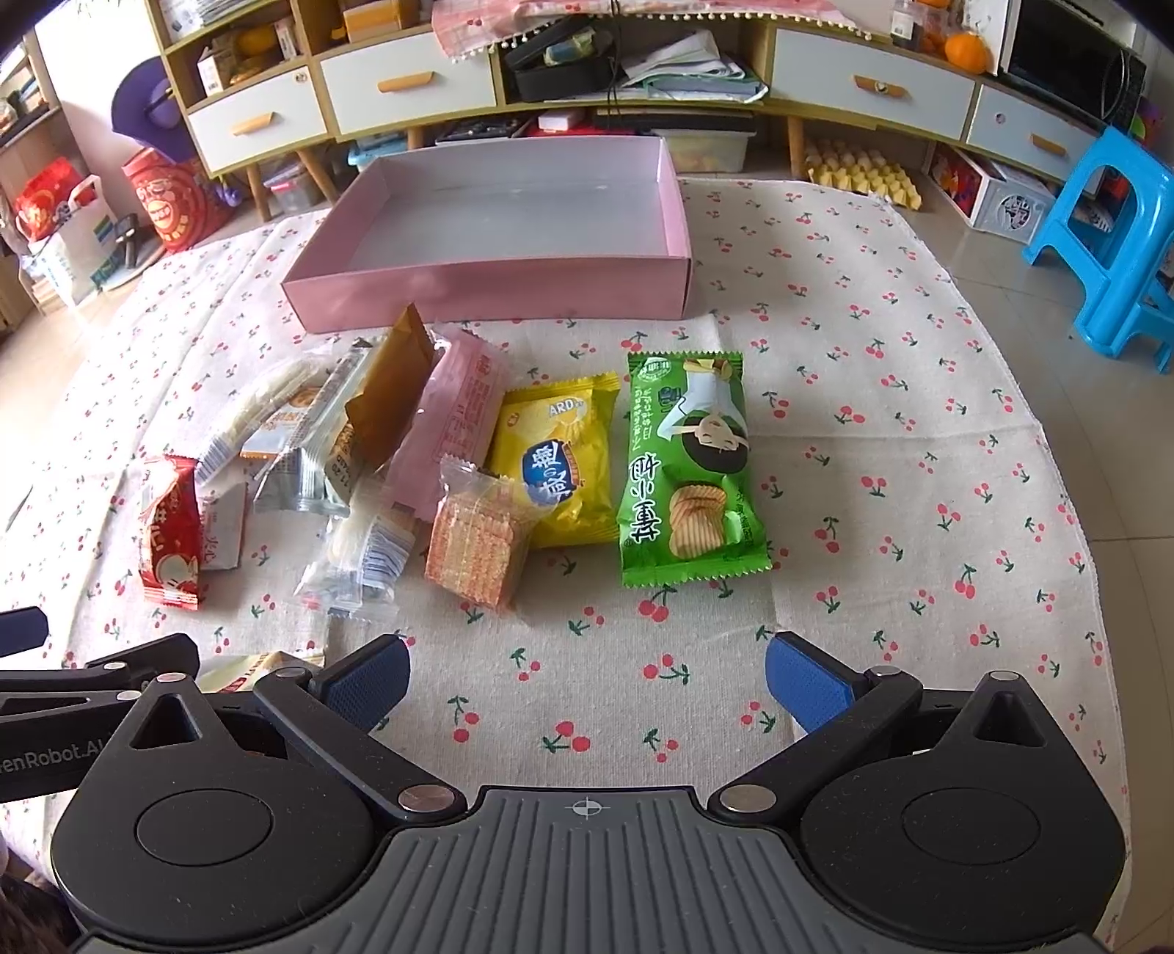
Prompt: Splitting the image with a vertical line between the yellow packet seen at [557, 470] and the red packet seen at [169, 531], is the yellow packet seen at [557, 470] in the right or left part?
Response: right

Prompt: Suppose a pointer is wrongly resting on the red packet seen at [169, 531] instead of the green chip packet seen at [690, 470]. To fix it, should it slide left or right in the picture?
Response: right

